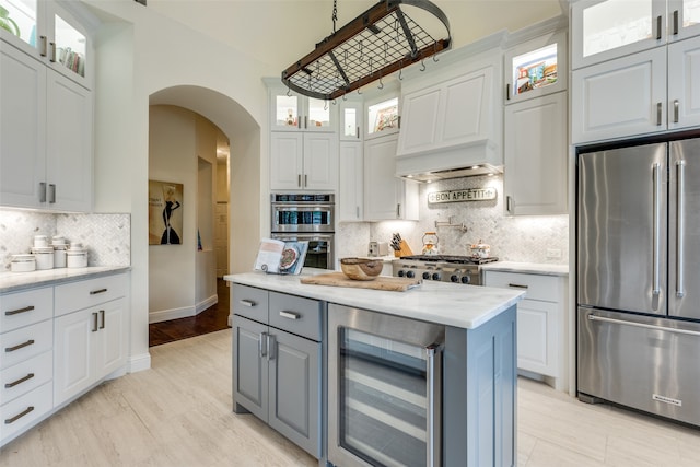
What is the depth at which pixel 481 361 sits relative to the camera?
1243 millimetres

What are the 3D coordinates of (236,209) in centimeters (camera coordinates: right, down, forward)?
(-154, -33, 445)

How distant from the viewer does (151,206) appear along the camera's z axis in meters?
4.39

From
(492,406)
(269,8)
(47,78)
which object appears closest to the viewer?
(492,406)

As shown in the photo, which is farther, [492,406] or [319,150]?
[319,150]

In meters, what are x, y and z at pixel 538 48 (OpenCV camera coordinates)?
(1.67, -1.63, 2.88)

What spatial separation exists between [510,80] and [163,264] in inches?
188

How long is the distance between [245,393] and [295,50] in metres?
4.22

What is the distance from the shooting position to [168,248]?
465cm

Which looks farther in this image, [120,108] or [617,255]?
[120,108]

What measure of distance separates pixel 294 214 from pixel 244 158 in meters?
1.05

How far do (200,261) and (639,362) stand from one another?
5.22 metres

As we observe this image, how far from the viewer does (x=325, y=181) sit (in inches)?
164

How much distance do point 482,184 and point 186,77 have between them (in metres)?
3.32

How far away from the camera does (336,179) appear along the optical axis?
4188 mm

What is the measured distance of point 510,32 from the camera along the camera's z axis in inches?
128

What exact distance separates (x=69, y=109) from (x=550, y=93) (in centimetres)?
402

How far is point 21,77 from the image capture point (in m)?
2.24

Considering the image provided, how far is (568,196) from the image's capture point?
2670 mm

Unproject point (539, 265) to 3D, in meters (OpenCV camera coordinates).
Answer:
(1.79, 0.30, 3.08)

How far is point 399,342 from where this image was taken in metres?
1.34

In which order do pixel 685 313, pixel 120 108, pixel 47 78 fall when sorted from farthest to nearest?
pixel 120 108
pixel 47 78
pixel 685 313

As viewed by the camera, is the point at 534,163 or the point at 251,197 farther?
the point at 251,197
